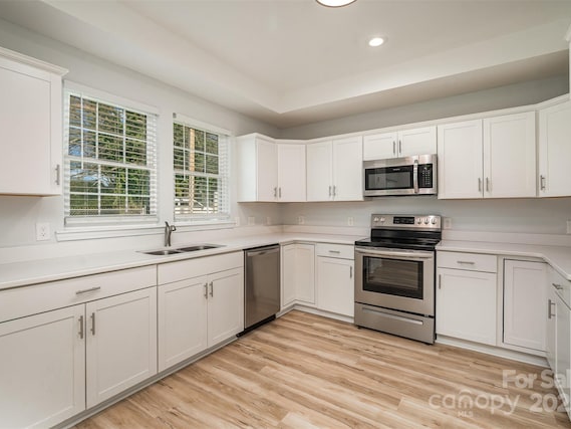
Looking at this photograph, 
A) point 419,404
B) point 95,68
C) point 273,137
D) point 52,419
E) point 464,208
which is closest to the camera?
point 52,419

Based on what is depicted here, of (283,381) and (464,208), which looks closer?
(283,381)

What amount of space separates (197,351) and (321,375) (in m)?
1.06

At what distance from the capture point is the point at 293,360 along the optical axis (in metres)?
2.61

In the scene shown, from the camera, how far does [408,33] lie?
8.29ft

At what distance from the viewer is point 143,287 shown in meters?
2.13

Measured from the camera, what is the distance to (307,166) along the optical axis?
404 centimetres

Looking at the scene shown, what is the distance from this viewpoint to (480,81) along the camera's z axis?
9.68 ft

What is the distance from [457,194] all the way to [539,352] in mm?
1492

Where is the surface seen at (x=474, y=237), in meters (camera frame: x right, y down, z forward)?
(2.03, 0.25, 3.20)

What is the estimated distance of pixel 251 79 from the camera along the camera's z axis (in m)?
3.38

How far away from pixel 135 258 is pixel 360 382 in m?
1.94

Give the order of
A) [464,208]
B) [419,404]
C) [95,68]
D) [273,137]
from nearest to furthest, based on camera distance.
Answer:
1. [419,404]
2. [95,68]
3. [464,208]
4. [273,137]

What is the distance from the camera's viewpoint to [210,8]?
220 centimetres

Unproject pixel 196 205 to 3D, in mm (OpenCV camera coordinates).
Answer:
(-1023, -103, 3403)

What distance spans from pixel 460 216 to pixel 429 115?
1234 millimetres

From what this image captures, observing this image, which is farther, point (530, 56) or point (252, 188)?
point (252, 188)

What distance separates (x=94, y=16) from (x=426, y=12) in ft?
7.82

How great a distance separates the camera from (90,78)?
2.40 meters

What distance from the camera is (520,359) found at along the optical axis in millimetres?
2581

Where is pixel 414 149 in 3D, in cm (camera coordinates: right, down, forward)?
(141, -71, 323)

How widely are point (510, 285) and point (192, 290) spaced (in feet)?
8.88

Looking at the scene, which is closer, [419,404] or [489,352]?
[419,404]
